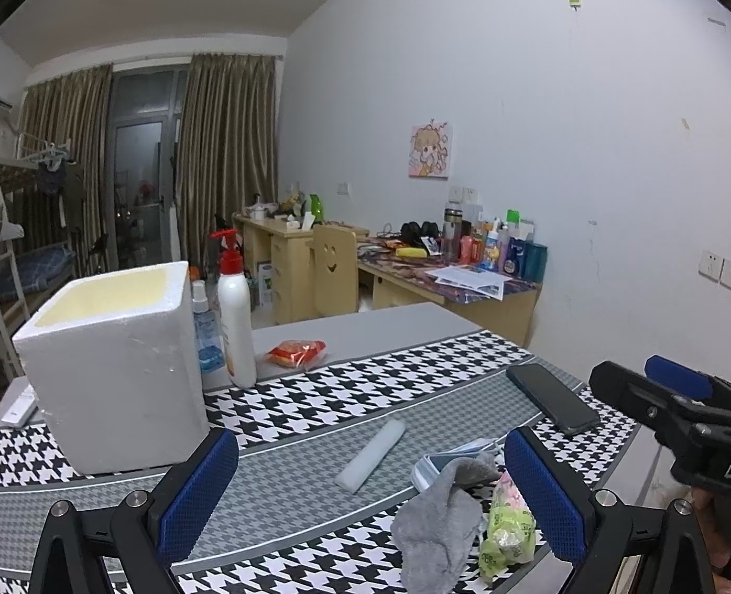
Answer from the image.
For this image, determine the depth of the spot at (575, 142). 918 mm
is the spot at (570, 401) behind the spot at (187, 244) depth-wise
(Y/N) N
Could you estimate how far the spot at (417, 258) is from the camera? 1271 mm
In terms of depth, which comes first from the camera: the spot at (299, 367) or the spot at (298, 430)? the spot at (298, 430)
